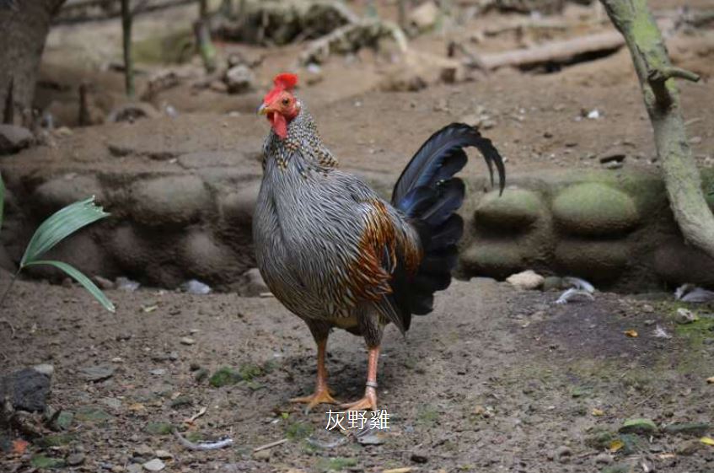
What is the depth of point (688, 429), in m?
4.148
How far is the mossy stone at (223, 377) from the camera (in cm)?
510.5
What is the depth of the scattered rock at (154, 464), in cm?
420.7
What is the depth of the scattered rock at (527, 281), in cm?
615.6
